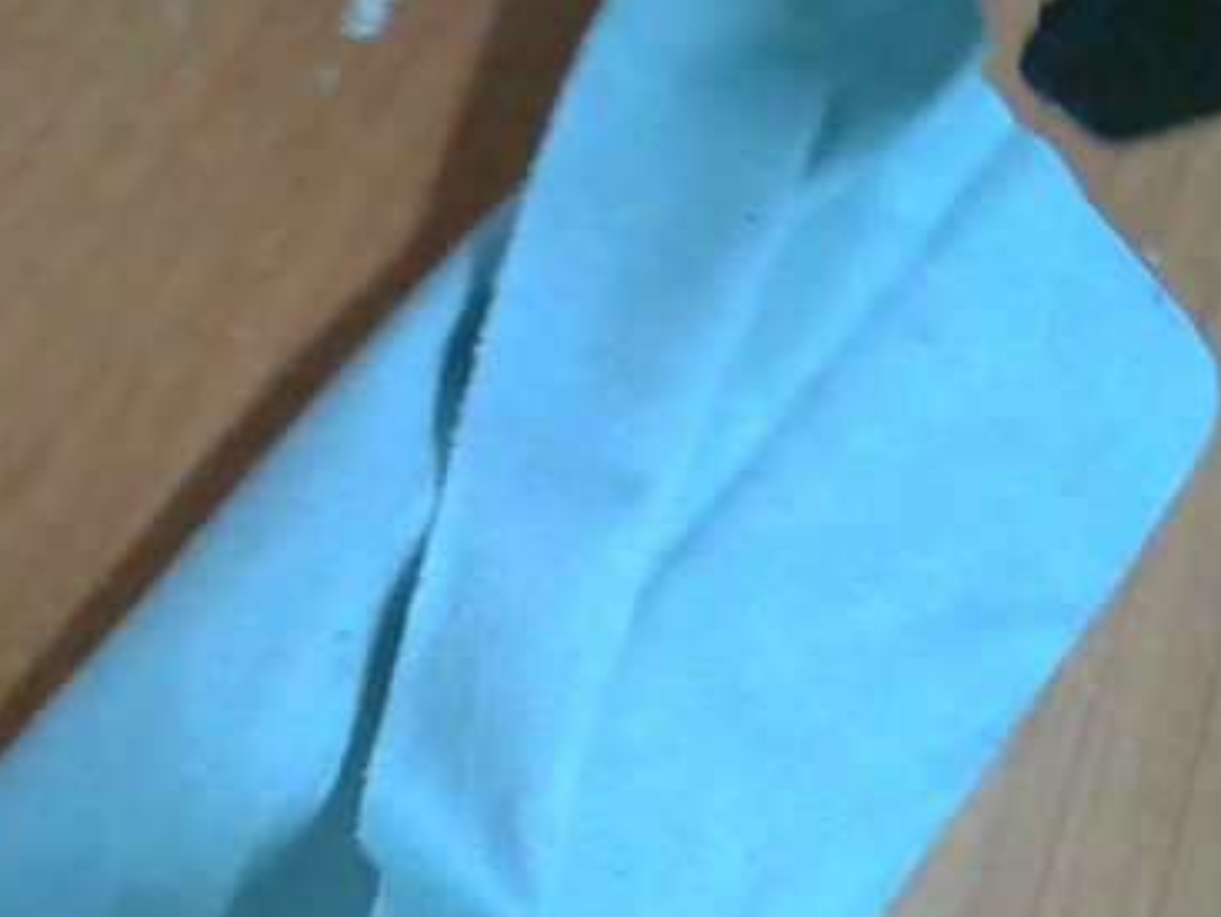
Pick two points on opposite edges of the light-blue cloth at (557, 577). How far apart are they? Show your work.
Real size ≈ 7.4 cm
Edges: (321, 395), (918, 855)
Size in the image = √((918 − 321)² + (855 − 395)²) = 754 px
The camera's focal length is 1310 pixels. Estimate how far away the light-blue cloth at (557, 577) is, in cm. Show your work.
Distance = focal length × real size / size in the image = 1310 × 7.4 / 754 = 12.9 cm
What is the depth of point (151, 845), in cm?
10.7
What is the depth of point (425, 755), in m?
0.11
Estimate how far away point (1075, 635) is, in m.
0.14
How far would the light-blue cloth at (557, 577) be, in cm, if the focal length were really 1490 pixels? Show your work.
Distance = focal length × real size / size in the image = 1490 × 7.4 / 754 = 14.6 cm
